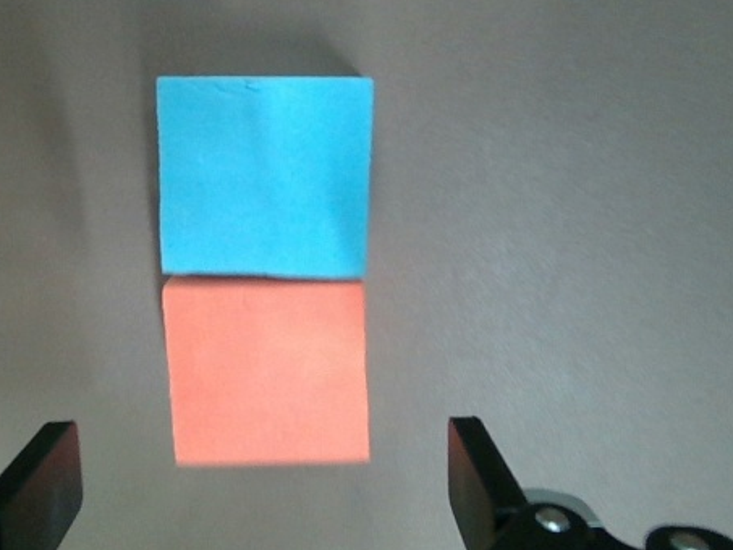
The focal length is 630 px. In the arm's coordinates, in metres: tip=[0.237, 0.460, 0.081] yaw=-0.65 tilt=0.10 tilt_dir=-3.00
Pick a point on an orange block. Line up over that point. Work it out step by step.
Orange block: at (264, 353)
Where the gripper would land: (278, 370)
Offset right in the image ≈ -0.004 m
Offset up in the image ≈ 0.006 m
Image right, in the arm's axes = (cos(yaw), sin(yaw)) = (cos(-0.65), sin(-0.65)) = (0.796, -0.605)
Image up, in the arm's axes = (-sin(yaw), cos(yaw)) = (0.605, 0.796)
Move = offset right * image right + offset up * image up = -0.004 * (0.796, -0.605) + 0.006 * (0.605, 0.796) = (0.000, 0.007) m
New position = tip + move = (0.237, 0.460) + (0.000, 0.007) = (0.237, 0.467) m
Length of the move = sqrt(0.000^2 + 0.007^2) = 0.007 m
Lined up before the move (within 0.02 m)? 0.007 < 0.02, so yes
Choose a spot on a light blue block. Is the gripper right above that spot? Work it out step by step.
Light blue block: at (264, 156)
Where the gripper would land: (278, 370)
Offset right in the image ≈ -0.002 m
Offset up in the image ≈ 0.067 m
Image right, in the arm's axes = (cos(yaw), sin(yaw)) = (cos(-0.65), sin(-0.65)) = (0.796, -0.605)
Image up, in the arm's axes = (-sin(yaw), cos(yaw)) = (0.605, 0.796)
Move = offset right * image right + offset up * image up = -0.002 * (0.796, -0.605) + 0.067 * (0.605, 0.796) = (0.039, 0.055) m
New position = tip + move = (0.237, 0.460) + (0.039, 0.055) = (0.276, 0.515) m
Length of the move = sqrt(0.039^2 + 0.055^2) = 0.067 m
Lined up (within 0.02 m)? 0.067 >= 0.02, so no
